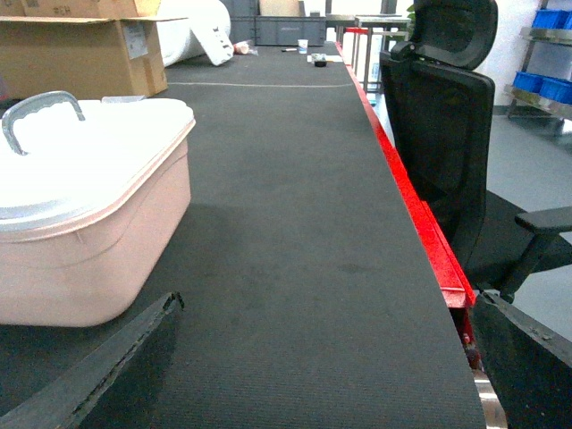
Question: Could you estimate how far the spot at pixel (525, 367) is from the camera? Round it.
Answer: Roughly 8 centimeters.

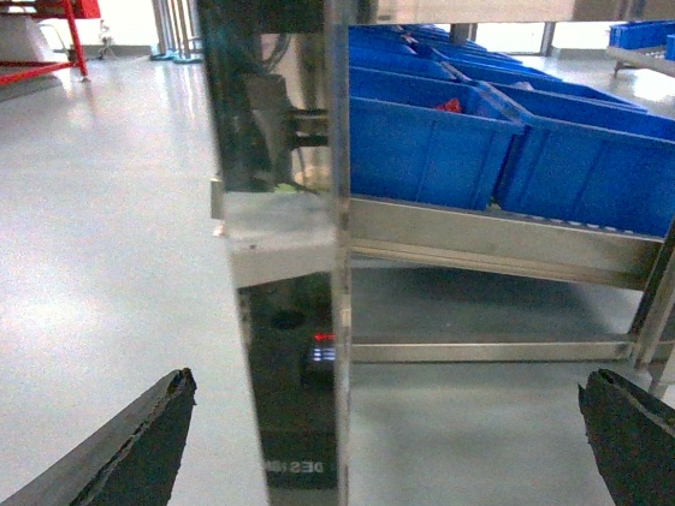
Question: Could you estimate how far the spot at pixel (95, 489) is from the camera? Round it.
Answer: Roughly 7 centimeters.

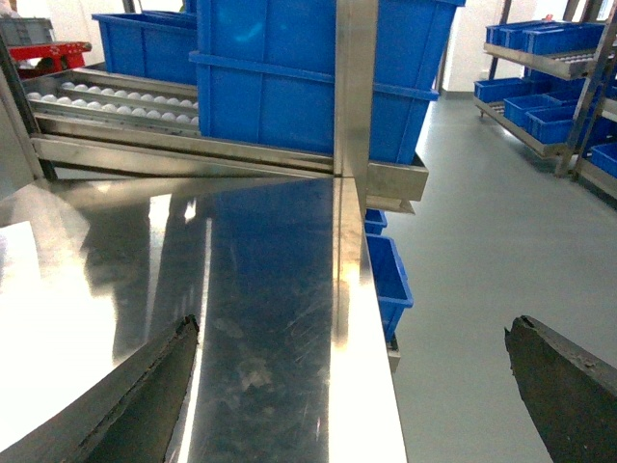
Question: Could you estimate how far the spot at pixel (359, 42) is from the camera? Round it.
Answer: Roughly 61 centimeters.

